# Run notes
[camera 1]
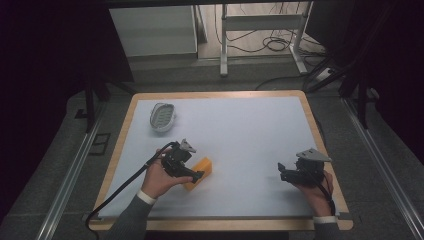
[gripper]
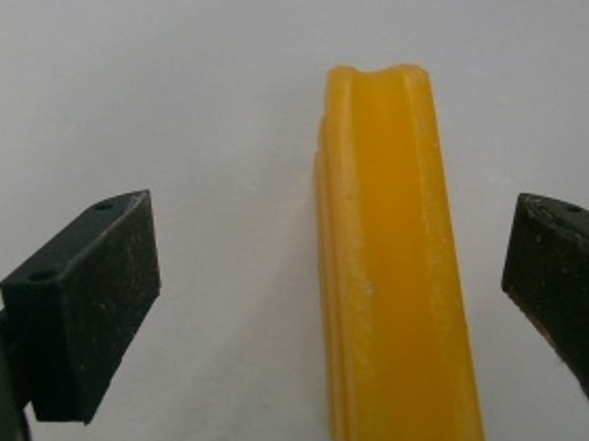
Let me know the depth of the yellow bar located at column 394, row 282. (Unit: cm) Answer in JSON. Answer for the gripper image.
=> {"answer_cm": 11.1}
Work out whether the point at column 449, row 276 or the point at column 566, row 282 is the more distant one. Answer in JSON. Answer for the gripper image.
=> {"answer": "point at column 449, row 276"}
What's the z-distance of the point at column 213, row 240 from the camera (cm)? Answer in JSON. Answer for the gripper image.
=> {"answer_cm": 18.6}
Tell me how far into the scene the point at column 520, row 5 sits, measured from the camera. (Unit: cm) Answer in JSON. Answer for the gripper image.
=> {"answer_cm": 21.4}
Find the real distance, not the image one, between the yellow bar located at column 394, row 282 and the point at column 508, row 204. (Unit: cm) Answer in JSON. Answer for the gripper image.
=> {"answer_cm": 10.4}
